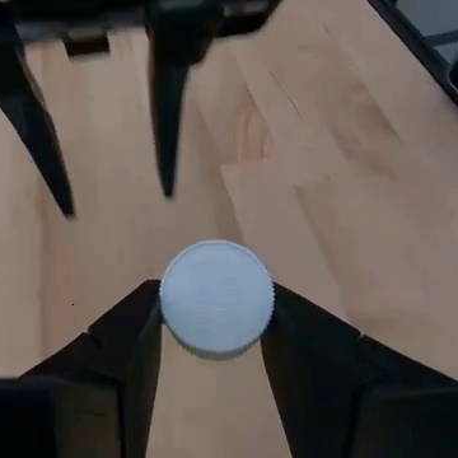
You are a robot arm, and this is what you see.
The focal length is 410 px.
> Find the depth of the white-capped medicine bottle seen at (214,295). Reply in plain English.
In camera coordinates, the white-capped medicine bottle seen at (214,295) has a depth of 9.4 cm.
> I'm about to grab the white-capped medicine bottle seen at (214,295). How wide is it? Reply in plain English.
The real-world width of the white-capped medicine bottle seen at (214,295) is close to 2.7 cm.
